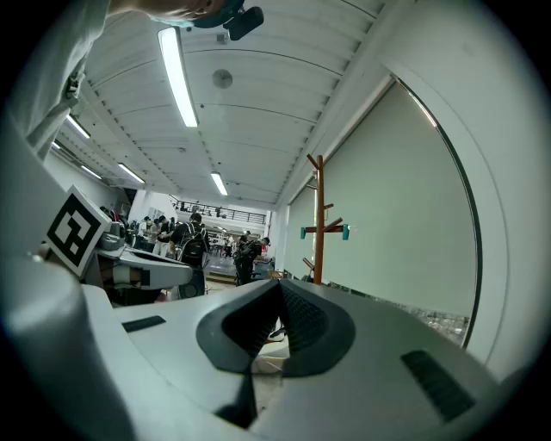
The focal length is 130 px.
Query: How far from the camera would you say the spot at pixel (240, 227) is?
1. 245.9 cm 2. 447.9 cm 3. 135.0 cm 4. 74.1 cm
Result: 2
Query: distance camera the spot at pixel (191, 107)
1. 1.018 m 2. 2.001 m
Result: 1
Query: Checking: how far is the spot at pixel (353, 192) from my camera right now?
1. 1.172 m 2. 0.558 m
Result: 1
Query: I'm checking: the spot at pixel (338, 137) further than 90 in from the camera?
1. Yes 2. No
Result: 2
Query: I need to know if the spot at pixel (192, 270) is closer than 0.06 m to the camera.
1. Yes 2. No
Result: 2
